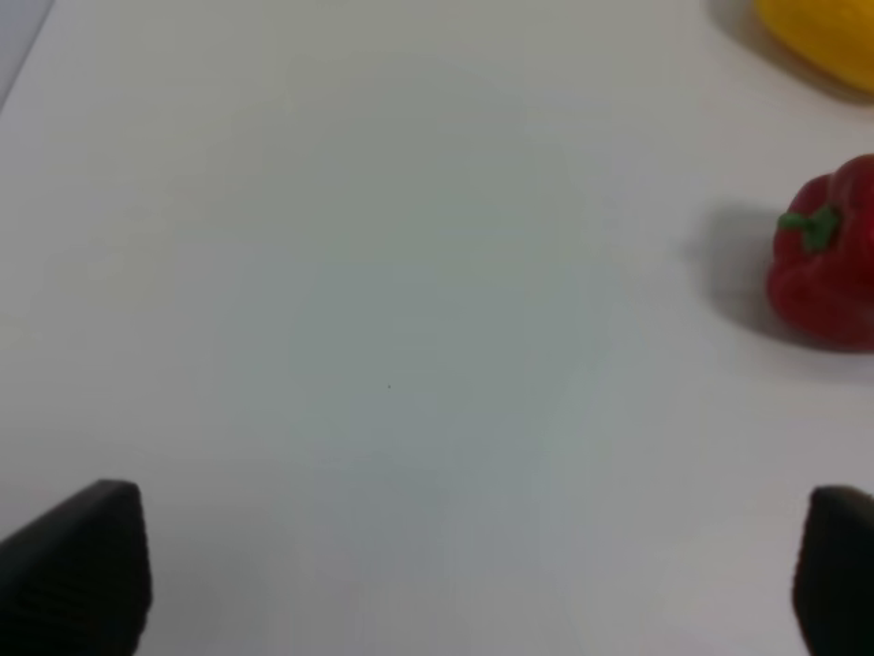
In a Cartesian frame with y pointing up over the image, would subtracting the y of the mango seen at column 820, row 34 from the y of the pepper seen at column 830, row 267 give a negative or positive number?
Negative
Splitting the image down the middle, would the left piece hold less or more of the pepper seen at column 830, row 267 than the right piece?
Less
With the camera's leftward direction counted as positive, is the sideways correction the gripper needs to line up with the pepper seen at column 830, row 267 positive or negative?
Negative
